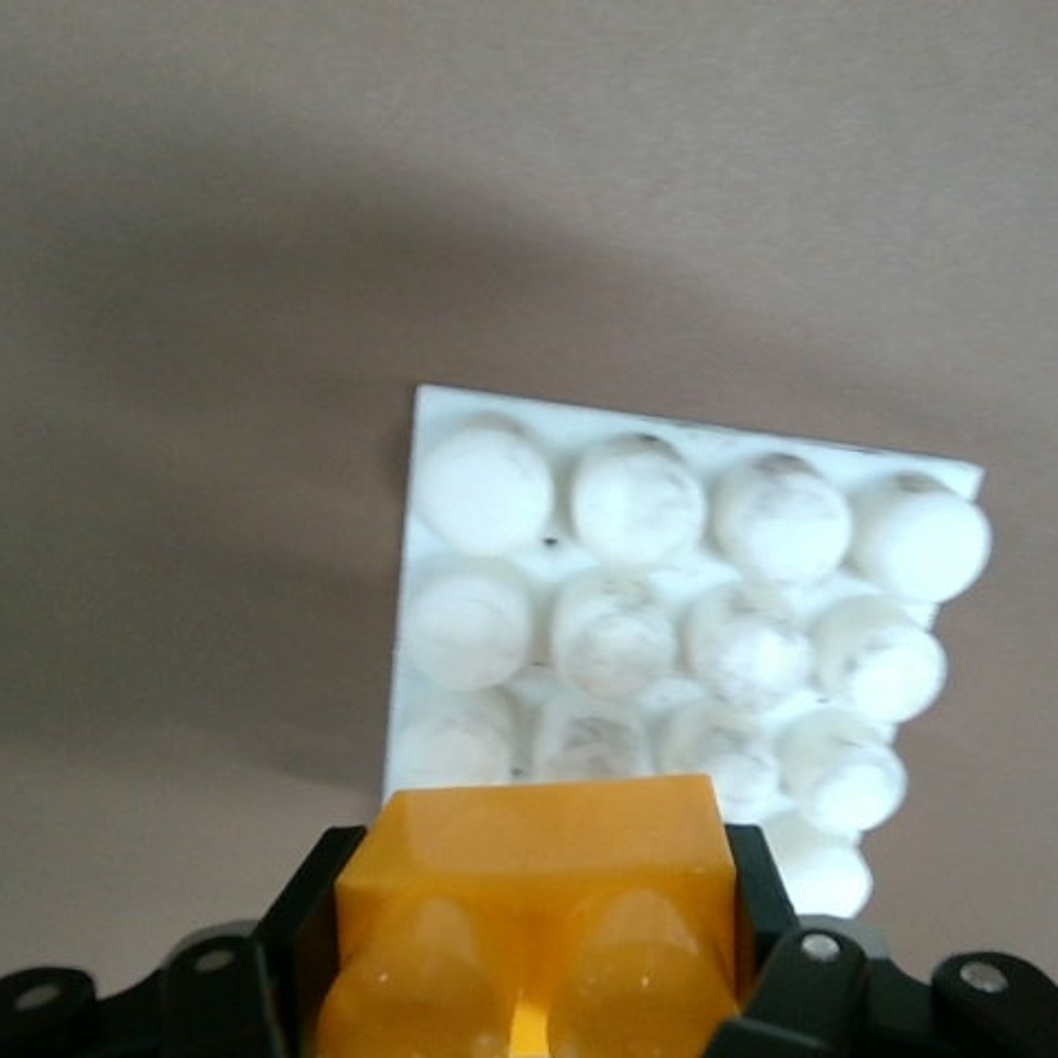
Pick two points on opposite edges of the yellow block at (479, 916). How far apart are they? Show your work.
Real span ≈ 6.2 cm
Endpoints: (338, 916), (737, 916)
Span in pixels = 737 - 338 = 399 px
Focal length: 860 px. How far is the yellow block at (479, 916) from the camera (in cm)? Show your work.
Depth = focal length · real span / span in pixels = 860 · 6.2 / 399 = 13.4 cm
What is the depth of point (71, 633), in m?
0.20
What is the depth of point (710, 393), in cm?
18.8
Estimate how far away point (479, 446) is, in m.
0.17
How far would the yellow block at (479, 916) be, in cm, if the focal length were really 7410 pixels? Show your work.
Depth = focal length · real span / span in pixels = 7410 · 6.2 / 399 = 115.1 cm
